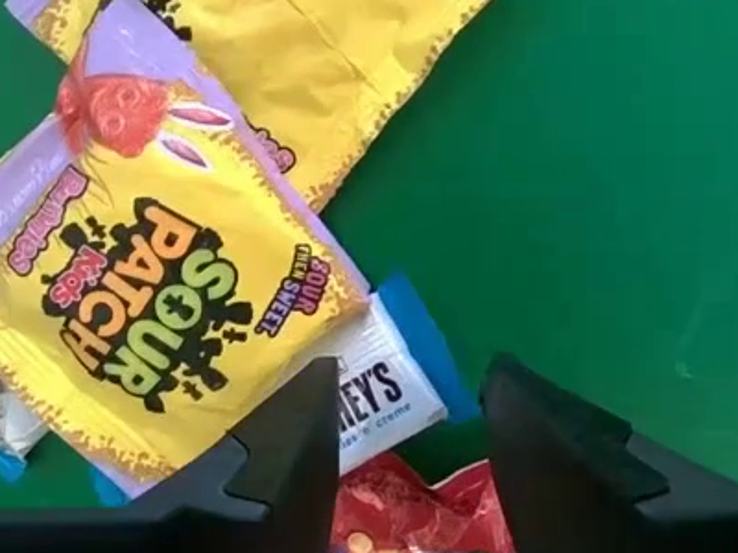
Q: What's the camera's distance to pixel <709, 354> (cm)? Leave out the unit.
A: 12.2
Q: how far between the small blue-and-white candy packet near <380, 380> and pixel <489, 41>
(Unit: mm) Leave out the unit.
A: 70
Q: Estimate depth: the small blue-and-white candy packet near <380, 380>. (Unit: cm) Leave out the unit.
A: 12.0
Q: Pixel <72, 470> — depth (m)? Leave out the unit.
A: 0.138
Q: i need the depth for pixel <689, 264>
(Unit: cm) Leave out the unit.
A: 12.1
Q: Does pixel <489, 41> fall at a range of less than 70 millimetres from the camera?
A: no
